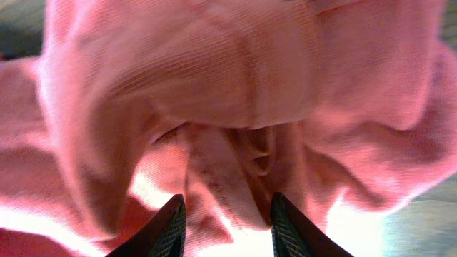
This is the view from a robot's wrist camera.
**How far from the tips of my gripper is the ribbed coral cloth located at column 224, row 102? Reply in plain English.**
The ribbed coral cloth lies roughly 45 mm from the fingertips.

